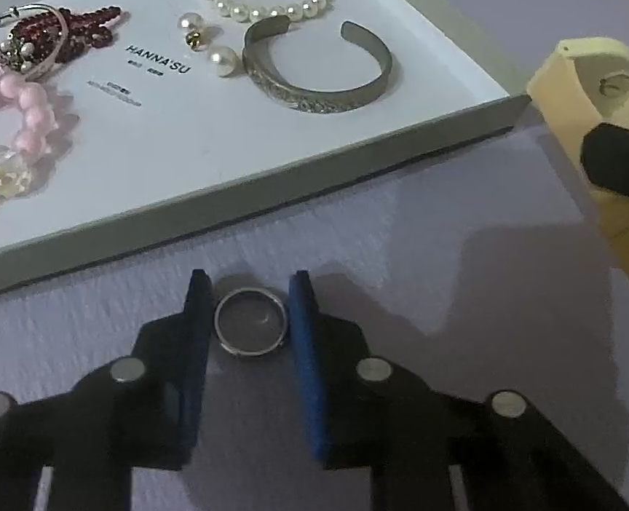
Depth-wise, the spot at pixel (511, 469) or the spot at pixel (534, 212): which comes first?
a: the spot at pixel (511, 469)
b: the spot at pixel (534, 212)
a
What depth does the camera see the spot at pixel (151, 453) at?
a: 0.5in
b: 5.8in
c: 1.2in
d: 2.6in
d
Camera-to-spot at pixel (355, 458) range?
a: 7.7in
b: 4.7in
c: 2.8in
c
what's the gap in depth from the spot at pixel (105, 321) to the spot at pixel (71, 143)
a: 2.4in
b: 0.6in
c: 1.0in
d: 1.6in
c
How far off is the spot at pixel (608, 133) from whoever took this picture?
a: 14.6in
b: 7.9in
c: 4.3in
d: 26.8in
c
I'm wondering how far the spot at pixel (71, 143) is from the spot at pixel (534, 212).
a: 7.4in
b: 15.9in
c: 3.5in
a
